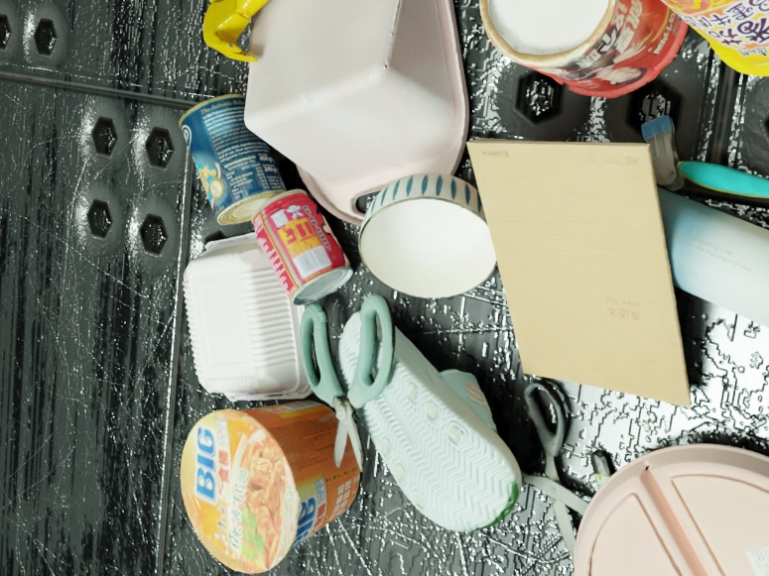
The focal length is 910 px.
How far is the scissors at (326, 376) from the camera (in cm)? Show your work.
Edges: (315, 303), (340, 465)
Real size across the view ≈ 14.9 cm
Apparent size = √((340 − 315)² + (465 − 303)²) = 164 px
Distance = focal length × real size ÷ apparent size = 910 × 14.9 ÷ 164 = 82.7 cm
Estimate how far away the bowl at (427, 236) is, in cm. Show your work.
Edges: (358, 242), (493, 243)
Real size across the view ≈ 11.4 cm
Apparent size = √((493 − 358)² + (243 − 242)²) = 135 px
Distance = focal length × real size ÷ apparent size = 910 × 11.4 ÷ 135 = 76.8 cm
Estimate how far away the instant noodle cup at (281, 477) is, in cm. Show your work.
Edges: (180, 484), (360, 484)
Real size across the view ≈ 17.2 cm
Apparent size = 360 − 180 = 180 px
Distance = focal length × real size ÷ apparent size = 910 × 17.2 ÷ 180 = 87.0 cm
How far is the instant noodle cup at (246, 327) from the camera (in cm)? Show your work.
Edges: (249, 232), (248, 401)
Real size across the view ≈ 17.1 cm
Apparent size = √((249 − 248)² + (401 − 232)²) = 169 px
Distance = focal length × real size ÷ apparent size = 910 × 17.1 ÷ 169 = 92.1 cm
